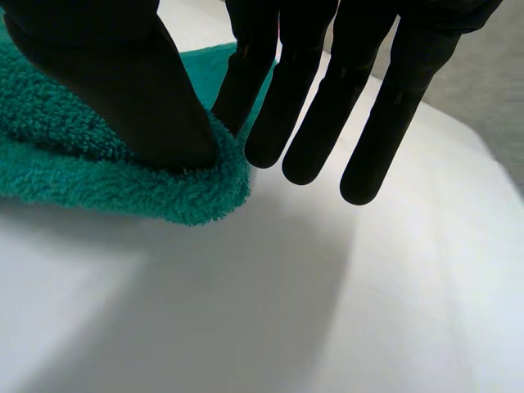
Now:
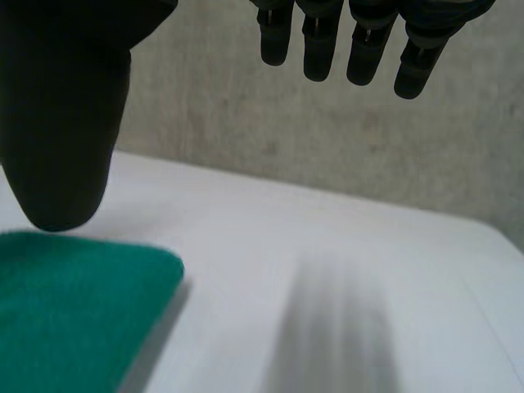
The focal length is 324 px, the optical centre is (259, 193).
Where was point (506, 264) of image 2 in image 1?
[472, 154]
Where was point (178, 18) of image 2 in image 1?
out of view
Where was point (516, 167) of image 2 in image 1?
out of view
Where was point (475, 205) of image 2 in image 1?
[469, 106]
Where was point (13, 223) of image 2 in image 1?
out of view
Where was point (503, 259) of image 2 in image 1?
[471, 150]
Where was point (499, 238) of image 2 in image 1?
[477, 140]
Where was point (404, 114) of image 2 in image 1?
out of view
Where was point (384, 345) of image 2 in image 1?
[328, 157]
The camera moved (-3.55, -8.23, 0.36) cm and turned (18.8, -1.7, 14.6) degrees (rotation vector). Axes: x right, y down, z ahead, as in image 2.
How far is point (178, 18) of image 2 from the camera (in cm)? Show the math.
Same point in image 1: out of view, so can't triangulate
Depth ≈ 65.8 cm
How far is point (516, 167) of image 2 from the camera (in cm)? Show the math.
Same point in image 1: out of view, so can't triangulate
Depth ≈ 57.4 cm
